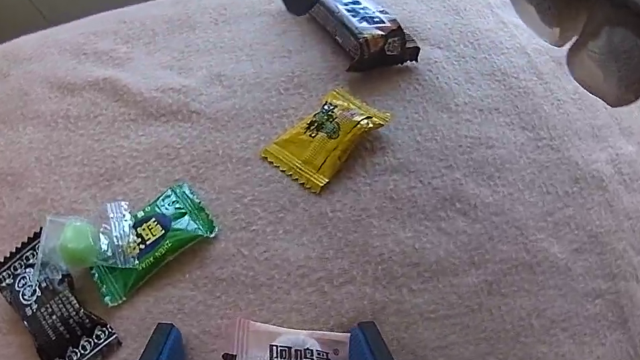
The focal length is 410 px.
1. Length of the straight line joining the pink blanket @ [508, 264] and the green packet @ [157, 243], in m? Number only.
0.126
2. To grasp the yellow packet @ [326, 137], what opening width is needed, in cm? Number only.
2.3
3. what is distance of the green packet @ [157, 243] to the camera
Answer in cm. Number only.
13.5
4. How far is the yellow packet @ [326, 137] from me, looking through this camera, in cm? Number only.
15.2
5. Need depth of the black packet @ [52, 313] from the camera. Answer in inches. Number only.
4.7
